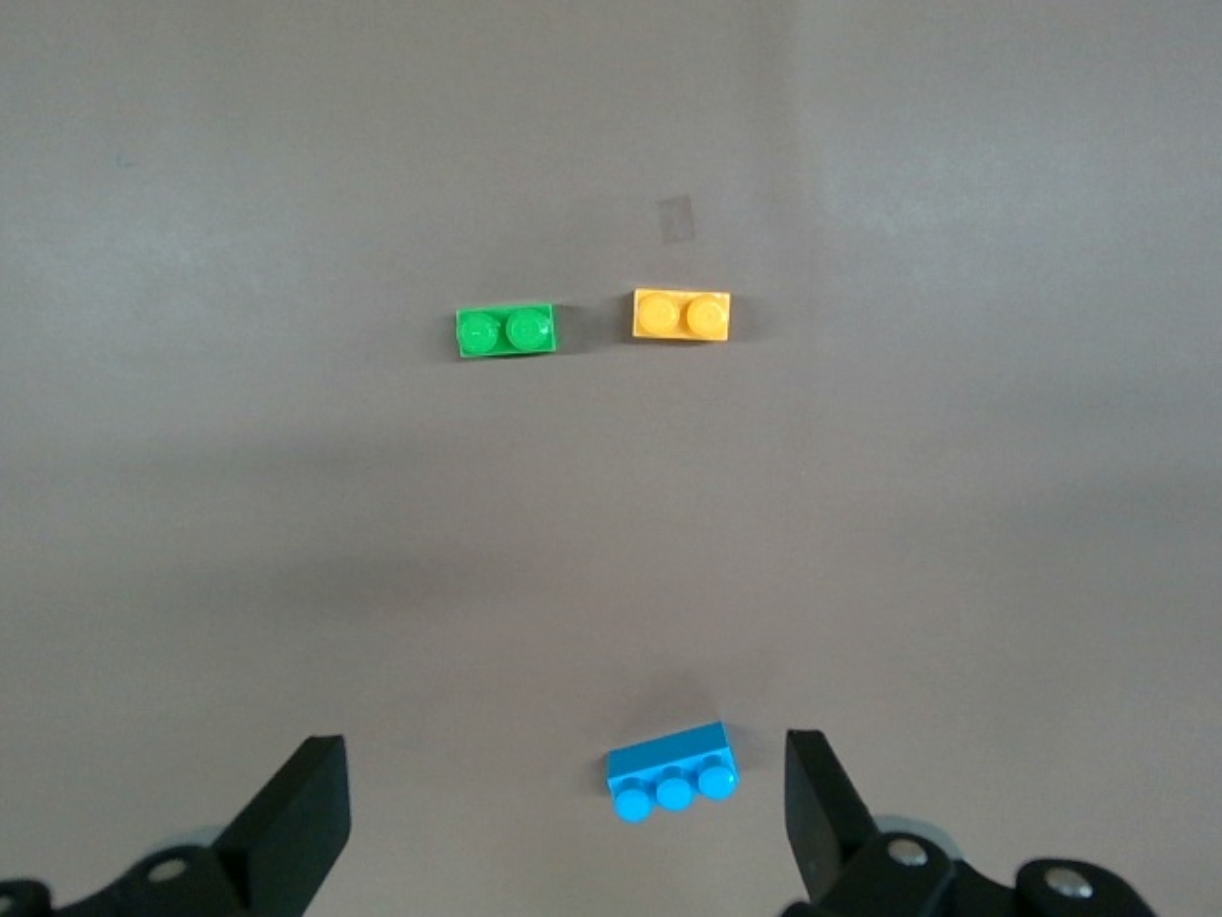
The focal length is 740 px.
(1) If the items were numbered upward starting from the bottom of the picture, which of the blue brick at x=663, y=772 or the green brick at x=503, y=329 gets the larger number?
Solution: the green brick
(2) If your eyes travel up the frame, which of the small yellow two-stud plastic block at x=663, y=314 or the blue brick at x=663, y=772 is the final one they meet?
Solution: the small yellow two-stud plastic block
